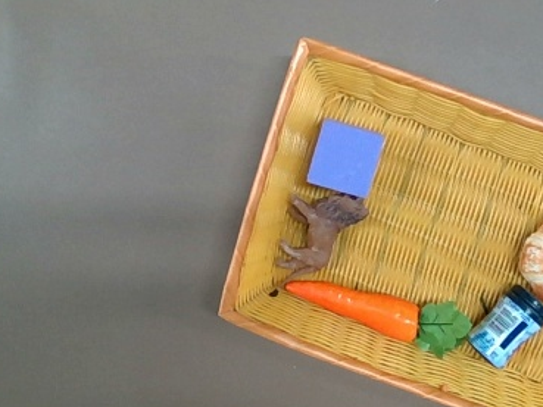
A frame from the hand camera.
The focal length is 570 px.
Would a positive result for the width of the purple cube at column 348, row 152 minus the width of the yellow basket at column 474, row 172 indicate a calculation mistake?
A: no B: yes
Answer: B: yes
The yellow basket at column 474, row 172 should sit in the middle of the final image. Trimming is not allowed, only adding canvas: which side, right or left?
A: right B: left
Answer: A: right
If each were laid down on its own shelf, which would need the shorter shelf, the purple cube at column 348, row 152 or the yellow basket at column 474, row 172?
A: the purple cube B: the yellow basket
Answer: A: the purple cube
